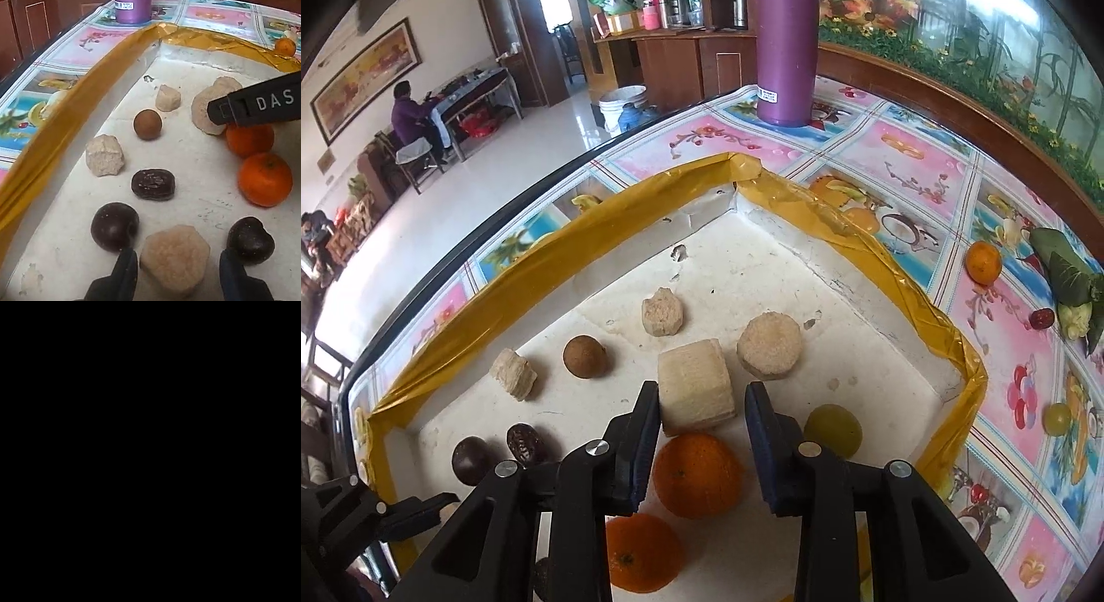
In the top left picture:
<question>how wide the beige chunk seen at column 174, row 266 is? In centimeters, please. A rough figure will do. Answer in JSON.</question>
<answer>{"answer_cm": 3}</answer>
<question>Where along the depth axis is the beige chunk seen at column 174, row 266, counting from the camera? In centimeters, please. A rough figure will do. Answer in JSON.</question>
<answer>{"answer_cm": 11}</answer>
